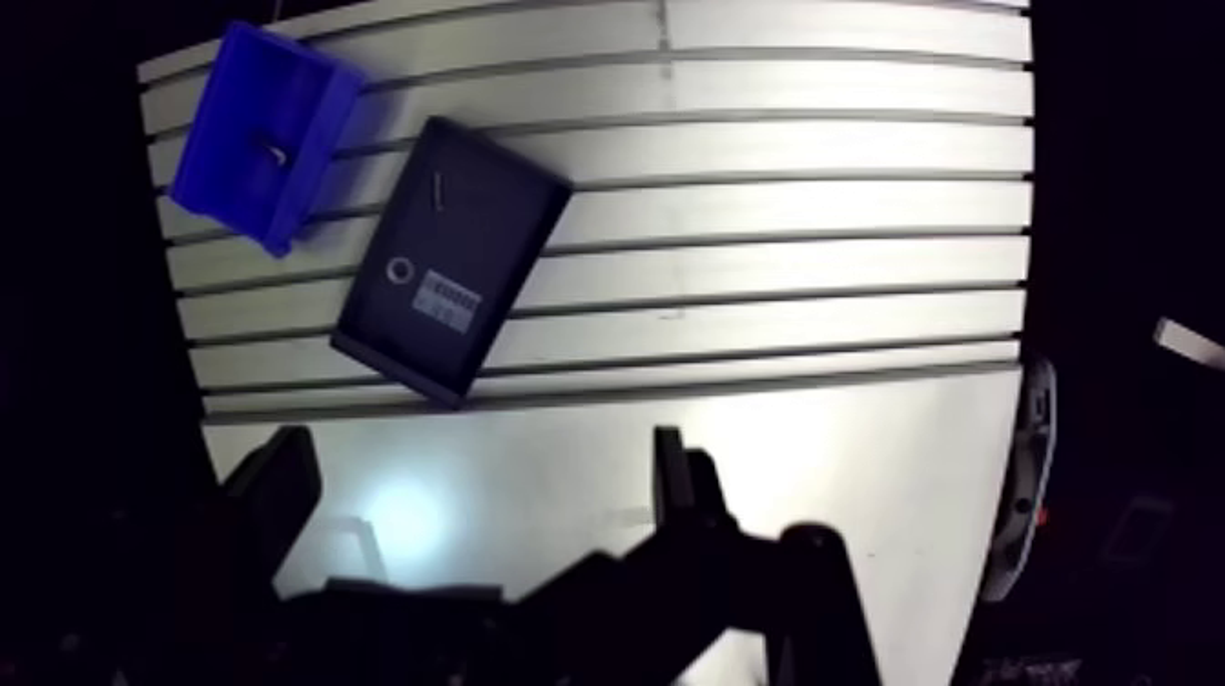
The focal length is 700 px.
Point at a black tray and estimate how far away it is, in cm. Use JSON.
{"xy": [478, 201], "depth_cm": 53.7}
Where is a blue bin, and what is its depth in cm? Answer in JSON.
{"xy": [277, 99], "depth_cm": 50.7}
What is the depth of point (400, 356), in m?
0.583
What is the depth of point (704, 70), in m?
0.504
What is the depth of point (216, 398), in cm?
60.9
